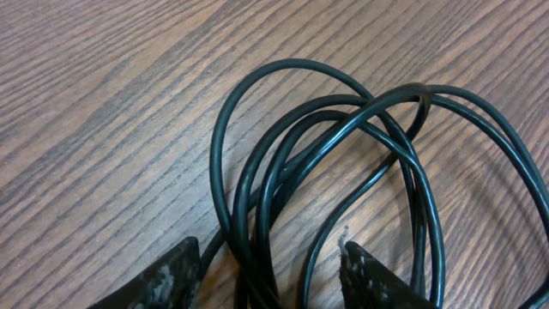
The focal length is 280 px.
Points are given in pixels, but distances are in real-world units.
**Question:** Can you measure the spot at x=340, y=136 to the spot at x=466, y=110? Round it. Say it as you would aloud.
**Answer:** nine centimetres

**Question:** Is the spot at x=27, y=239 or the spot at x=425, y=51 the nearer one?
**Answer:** the spot at x=27, y=239

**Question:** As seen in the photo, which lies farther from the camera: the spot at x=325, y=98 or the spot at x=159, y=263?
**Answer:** the spot at x=325, y=98

